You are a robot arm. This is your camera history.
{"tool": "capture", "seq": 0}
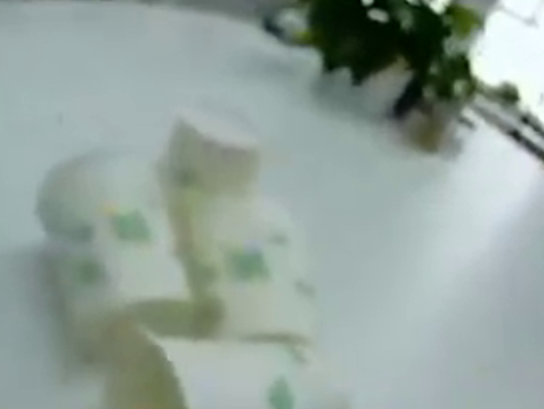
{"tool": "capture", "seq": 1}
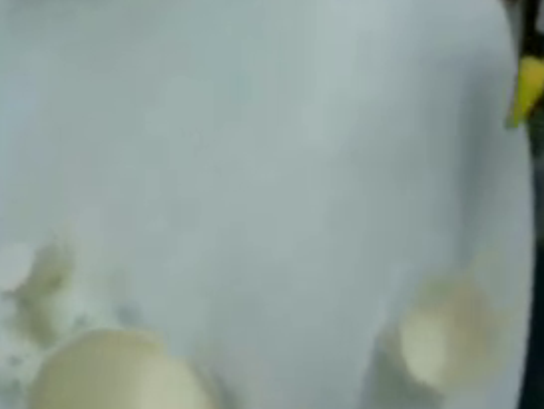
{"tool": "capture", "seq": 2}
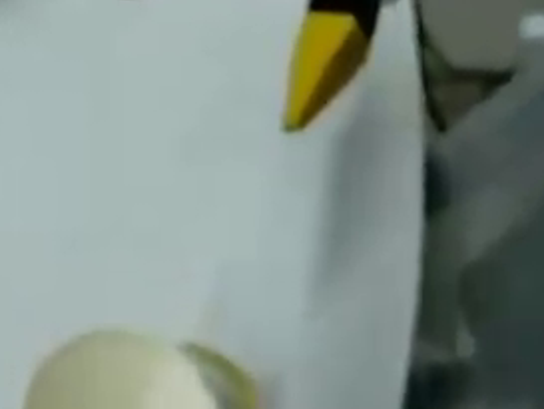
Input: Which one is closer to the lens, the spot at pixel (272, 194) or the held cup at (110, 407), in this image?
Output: the held cup at (110, 407)
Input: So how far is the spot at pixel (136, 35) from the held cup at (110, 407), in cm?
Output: 37.2 cm
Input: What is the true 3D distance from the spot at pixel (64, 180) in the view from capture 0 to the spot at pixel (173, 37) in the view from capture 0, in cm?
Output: 67.9 cm
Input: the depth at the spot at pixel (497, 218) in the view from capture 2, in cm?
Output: 25.3 cm
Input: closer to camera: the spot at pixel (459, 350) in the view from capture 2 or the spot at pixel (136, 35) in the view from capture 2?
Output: the spot at pixel (459, 350) in the view from capture 2
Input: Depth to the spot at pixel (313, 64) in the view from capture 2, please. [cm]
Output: 15.4 cm
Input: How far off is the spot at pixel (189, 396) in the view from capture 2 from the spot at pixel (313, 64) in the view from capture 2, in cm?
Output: 12.1 cm
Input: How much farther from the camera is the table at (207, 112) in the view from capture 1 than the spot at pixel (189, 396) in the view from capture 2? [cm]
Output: 31.7 cm
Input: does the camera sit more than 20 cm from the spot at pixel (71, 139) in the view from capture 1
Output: yes
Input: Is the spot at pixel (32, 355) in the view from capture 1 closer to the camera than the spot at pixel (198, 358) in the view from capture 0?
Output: no
